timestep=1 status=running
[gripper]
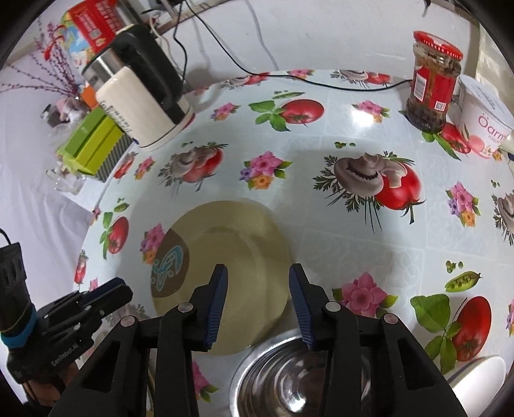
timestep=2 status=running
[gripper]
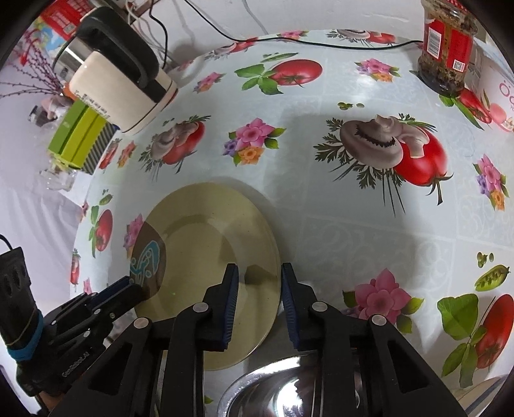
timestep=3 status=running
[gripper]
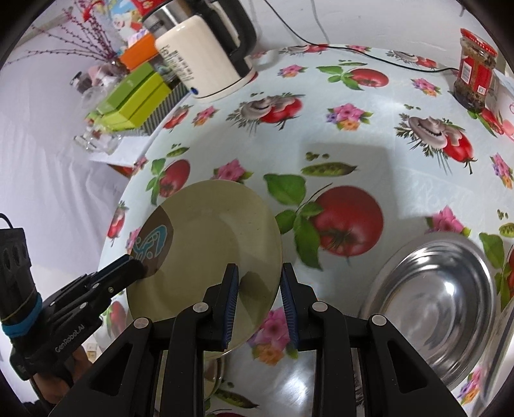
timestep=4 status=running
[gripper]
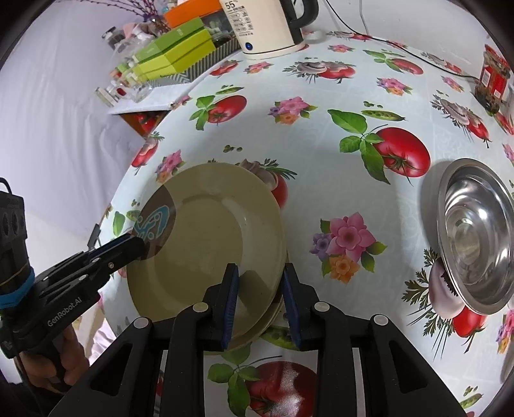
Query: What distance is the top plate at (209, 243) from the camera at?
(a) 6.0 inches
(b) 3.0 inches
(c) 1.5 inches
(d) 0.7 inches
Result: a
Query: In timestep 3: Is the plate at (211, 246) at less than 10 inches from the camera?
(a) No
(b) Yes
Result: b
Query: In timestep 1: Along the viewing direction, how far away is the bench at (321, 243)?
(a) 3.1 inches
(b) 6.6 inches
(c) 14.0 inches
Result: b
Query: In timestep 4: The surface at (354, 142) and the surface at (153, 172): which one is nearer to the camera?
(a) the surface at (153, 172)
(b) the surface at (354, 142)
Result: b
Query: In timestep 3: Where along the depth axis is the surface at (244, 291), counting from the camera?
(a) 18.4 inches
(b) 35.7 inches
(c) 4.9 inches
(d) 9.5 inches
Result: c
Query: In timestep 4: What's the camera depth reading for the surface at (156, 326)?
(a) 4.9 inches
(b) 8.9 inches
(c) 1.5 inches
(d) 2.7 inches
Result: d
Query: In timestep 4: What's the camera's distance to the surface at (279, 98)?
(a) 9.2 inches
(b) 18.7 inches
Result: a
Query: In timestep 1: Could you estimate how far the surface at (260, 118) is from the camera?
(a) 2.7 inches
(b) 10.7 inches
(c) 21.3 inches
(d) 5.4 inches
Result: b
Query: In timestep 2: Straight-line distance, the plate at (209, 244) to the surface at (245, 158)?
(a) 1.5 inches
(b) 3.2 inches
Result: b
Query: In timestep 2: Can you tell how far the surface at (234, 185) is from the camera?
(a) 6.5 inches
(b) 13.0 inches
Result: a
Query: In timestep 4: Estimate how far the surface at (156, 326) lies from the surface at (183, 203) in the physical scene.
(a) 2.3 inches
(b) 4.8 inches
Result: b
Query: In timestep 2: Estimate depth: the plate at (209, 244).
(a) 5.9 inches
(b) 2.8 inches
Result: a
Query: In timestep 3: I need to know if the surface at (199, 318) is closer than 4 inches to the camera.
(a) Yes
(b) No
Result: a
